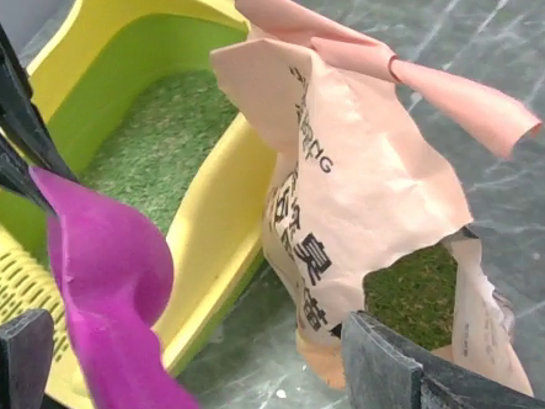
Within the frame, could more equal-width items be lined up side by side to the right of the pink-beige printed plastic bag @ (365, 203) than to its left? no
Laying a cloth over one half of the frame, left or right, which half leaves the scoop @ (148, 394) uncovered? right
